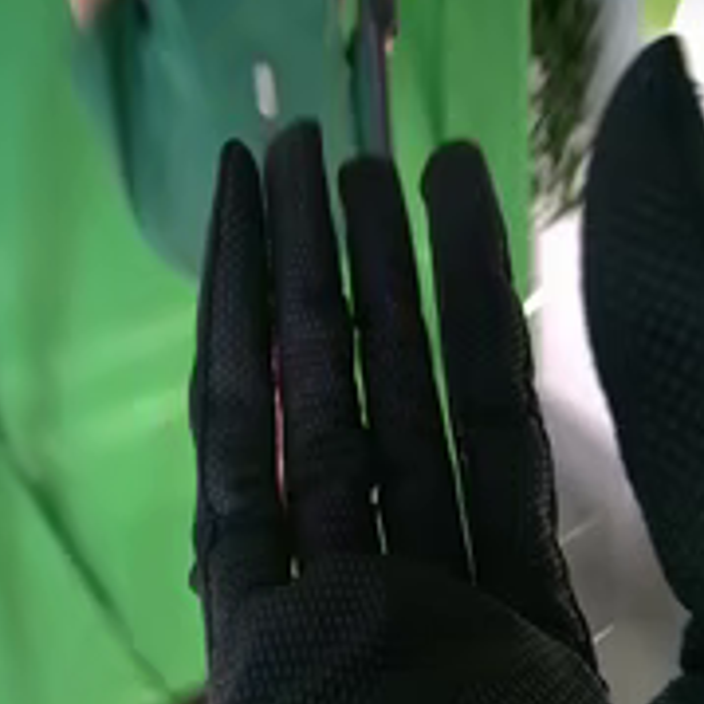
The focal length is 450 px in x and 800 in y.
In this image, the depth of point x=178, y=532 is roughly 139 centimeters.
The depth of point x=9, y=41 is 110 centimeters.
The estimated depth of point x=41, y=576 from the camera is 128 centimeters.
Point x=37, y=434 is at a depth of 121 centimeters.
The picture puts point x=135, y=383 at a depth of 128 centimeters.
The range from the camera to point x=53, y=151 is 115 centimeters.
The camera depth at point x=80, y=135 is 117 centimeters.
